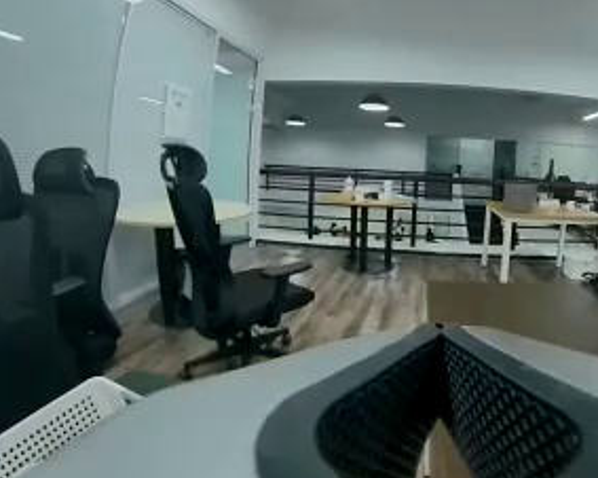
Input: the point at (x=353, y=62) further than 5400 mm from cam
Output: No.
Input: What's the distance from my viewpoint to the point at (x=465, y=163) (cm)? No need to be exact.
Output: Around 453 cm.
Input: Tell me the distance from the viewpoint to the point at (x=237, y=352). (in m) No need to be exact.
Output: Around 1.79 m.
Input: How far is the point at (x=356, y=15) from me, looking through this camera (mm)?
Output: Around 3368 mm.
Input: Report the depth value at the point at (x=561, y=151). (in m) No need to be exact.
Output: Around 3.83 m.
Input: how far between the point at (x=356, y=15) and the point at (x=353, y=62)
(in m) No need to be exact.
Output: Around 0.61 m.
